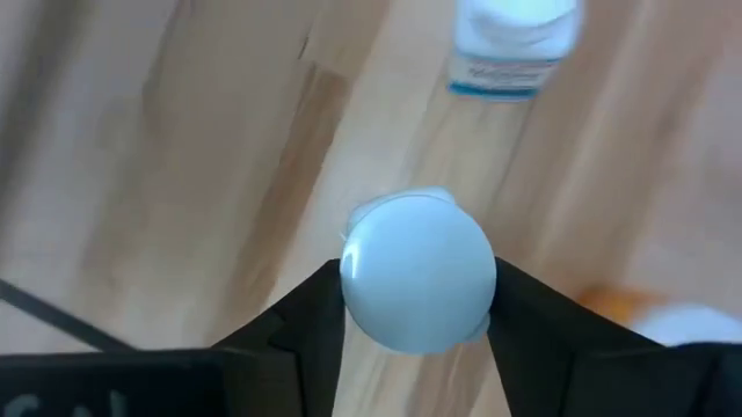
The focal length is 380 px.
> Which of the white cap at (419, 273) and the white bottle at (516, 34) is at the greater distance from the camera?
white bottle
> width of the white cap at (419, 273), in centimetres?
4
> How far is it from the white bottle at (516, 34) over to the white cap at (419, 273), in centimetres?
10
